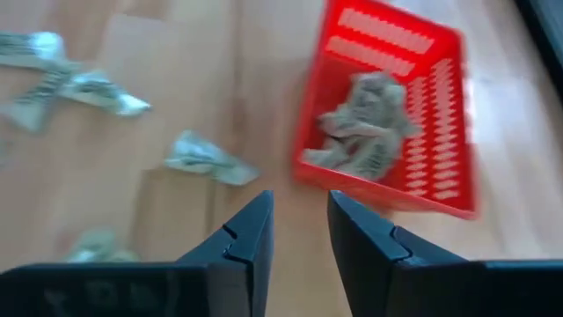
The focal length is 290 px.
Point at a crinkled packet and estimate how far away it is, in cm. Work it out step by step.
Location: (196, 157)
Opposite edges: (173, 144), (240, 185)
Size in the image = sqrt((240 - 173)^2 + (185 - 144)^2) = 79 px
True size ≈ 5.4 cm
Distance from the camera = focal length * true size / size in the image = 290 * 5.4 / 79 = 19.8 cm
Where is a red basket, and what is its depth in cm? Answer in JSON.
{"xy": [376, 39], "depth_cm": 23.5}
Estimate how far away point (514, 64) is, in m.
0.32
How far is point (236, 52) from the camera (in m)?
0.24
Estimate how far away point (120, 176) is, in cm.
18.0
